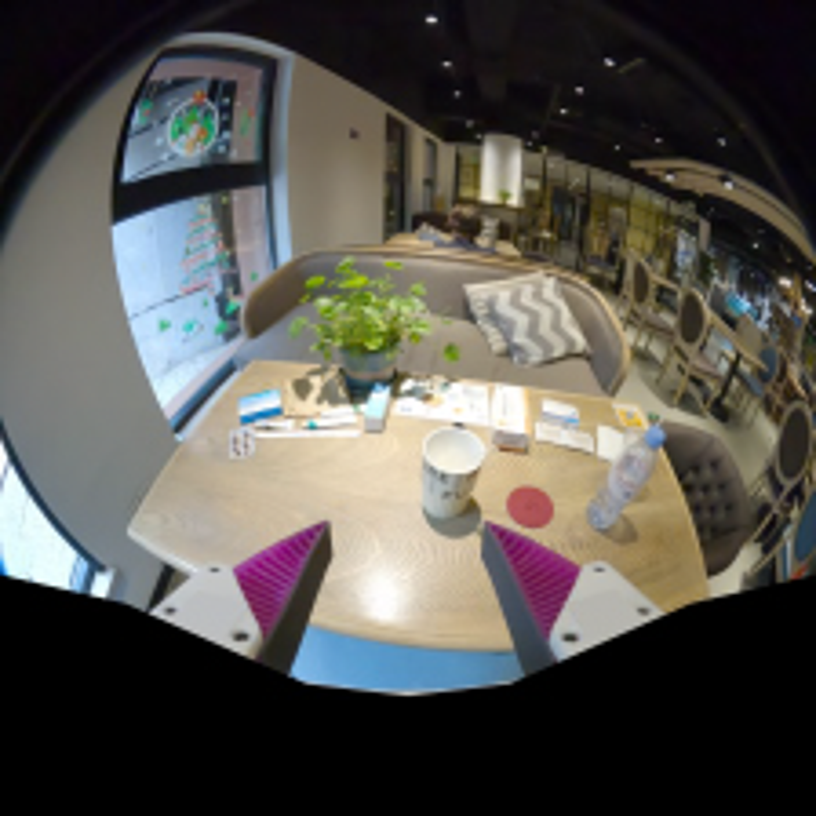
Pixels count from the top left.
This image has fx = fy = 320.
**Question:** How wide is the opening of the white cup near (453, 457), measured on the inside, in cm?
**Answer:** 8.5 cm

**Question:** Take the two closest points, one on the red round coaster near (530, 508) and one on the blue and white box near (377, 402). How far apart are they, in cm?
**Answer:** 28.0 cm

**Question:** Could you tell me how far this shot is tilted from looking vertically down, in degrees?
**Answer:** 51°

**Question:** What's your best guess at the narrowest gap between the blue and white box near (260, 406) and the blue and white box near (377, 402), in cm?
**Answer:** 19.6 cm

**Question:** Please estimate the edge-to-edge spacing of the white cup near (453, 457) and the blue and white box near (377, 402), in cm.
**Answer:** 16.7 cm

